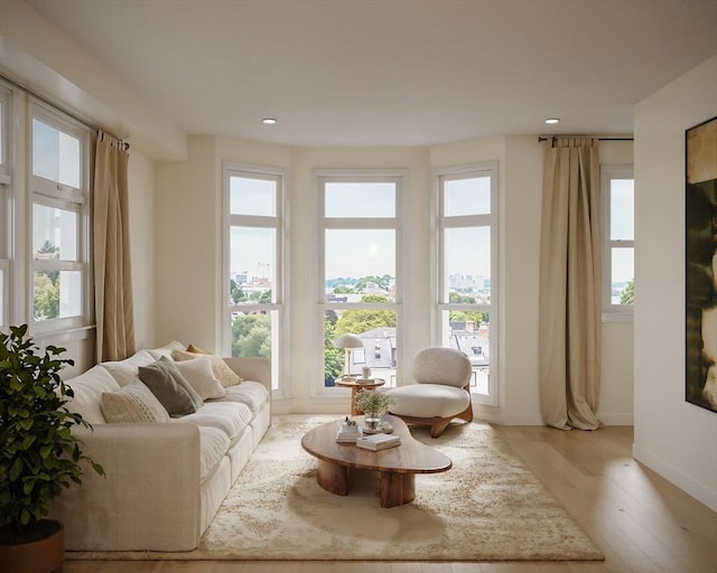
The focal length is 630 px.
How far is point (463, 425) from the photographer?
234 inches

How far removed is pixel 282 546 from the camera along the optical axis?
321 centimetres

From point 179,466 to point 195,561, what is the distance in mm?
466

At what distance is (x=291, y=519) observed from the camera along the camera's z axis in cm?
357

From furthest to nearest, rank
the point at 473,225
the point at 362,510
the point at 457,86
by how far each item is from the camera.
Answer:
the point at 473,225 > the point at 457,86 > the point at 362,510

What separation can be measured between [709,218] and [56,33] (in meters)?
3.90

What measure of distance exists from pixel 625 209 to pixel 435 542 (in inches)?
166

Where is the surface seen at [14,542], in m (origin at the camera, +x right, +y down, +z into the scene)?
(-1.50, 1.12, 2.75)

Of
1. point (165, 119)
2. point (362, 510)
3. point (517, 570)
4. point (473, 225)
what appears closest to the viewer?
point (517, 570)

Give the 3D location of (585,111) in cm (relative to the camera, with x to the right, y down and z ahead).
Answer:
(186, -144, 518)

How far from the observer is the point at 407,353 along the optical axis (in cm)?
660

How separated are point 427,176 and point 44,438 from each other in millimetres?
4692

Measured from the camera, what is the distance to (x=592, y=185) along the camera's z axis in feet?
19.7

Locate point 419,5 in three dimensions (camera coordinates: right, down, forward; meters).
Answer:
(0.30, -1.40, 3.14)

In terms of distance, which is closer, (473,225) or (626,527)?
(626,527)

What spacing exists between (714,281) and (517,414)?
269 cm

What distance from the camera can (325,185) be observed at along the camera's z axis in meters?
6.65

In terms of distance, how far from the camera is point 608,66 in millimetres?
4055

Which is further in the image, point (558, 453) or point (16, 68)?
point (558, 453)

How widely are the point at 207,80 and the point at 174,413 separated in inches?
90.5

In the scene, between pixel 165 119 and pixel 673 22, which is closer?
pixel 673 22

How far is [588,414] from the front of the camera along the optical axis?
5.89m

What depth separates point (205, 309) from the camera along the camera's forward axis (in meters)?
6.05
